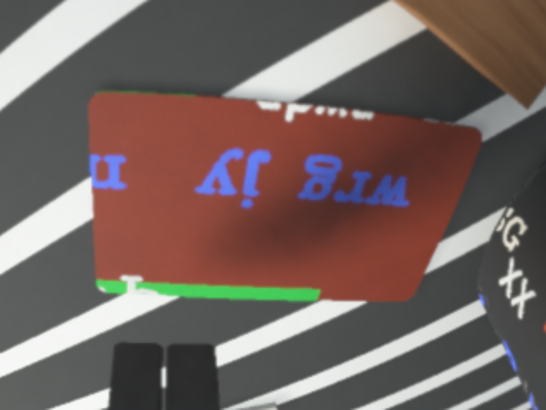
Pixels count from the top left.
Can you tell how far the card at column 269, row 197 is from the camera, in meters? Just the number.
0.109

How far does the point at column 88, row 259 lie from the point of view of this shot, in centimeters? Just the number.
11.2

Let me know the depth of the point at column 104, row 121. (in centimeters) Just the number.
9.2

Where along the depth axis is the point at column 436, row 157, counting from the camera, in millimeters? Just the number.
109

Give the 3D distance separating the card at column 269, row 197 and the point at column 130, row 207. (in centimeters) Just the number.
3.0

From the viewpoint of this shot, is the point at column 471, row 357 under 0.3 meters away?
yes

